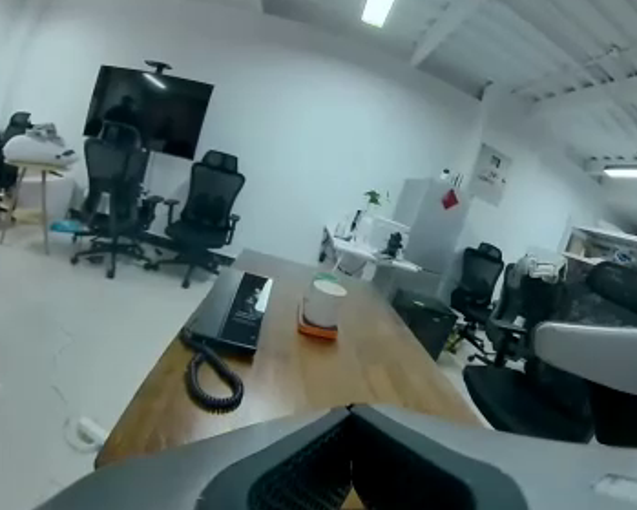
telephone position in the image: (x=240, y=306)
